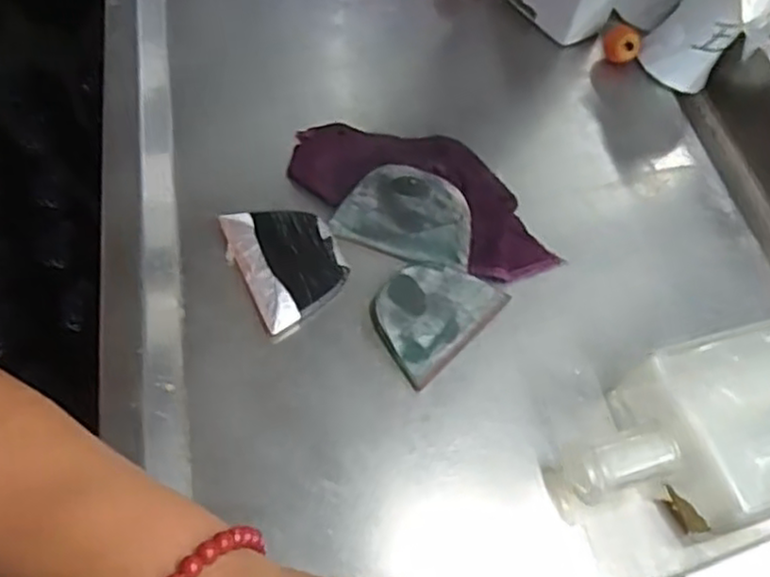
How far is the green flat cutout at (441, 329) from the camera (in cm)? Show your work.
Endpoints: (409, 384), (503, 289)
Real size ≈ 7.8 cm
Size in pixels = √((503 - 409)² + (384 - 289)²) = 134 px
Focal length ≈ 720 px
Depth = focal length · real size / size in pixels = 720 · 7.8 / 134 = 41.9 cm
